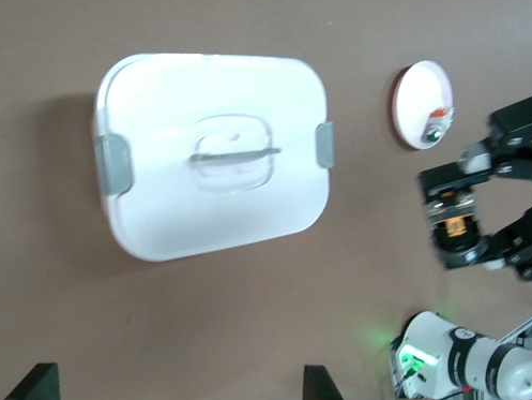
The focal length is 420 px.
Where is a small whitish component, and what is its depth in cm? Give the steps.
Pixel: (440, 119)
Opposite edges: (429, 142), (446, 107)
Apparent span = sqrt((446 - 429)^2 + (142 - 107)^2) = 39 px
Actual span ≈ 8.9 cm
Distance = focal length * actual span / apparent span = 420 * 8.9 / 39 = 95.8 cm
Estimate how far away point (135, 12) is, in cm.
59.4
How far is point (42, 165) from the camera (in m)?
0.563
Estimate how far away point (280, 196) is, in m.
0.580
